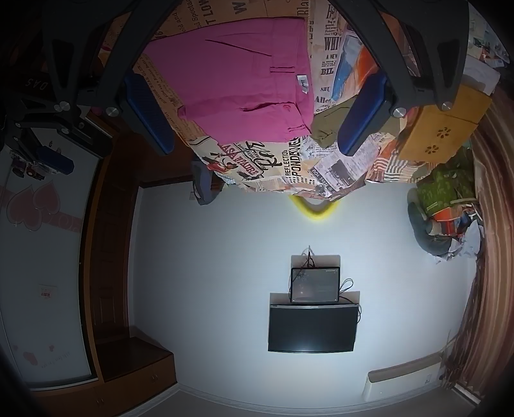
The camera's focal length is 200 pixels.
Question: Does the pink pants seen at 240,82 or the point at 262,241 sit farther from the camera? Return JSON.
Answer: {"answer": "point at 262,241"}

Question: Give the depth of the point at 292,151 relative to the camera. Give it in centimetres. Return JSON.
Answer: {"answer_cm": 70.1}

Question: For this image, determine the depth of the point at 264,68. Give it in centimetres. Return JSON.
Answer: {"answer_cm": 30.1}

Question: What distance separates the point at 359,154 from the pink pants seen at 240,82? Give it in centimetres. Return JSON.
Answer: {"answer_cm": 56.2}

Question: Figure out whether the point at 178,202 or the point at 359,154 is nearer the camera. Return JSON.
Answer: {"answer": "point at 359,154"}

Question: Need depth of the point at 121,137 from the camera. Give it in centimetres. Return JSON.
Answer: {"answer_cm": 135.9}

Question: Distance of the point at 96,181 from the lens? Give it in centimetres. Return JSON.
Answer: {"answer_cm": 106.6}

